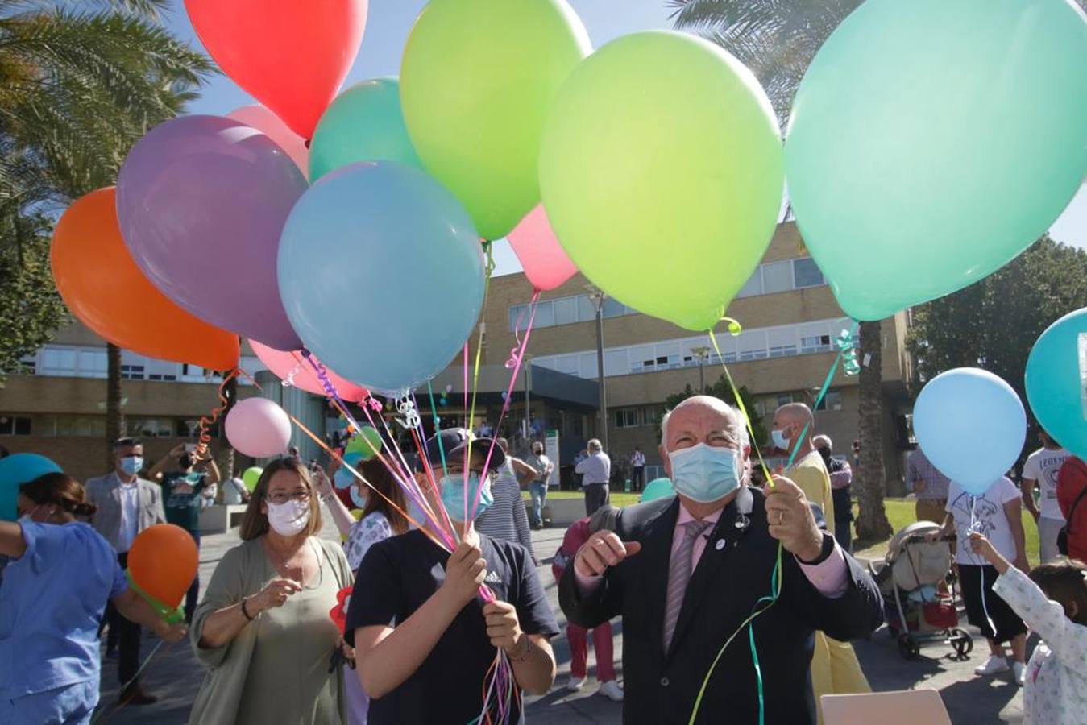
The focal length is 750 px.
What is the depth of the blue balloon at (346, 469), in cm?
662.5
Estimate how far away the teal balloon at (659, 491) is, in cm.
544.1
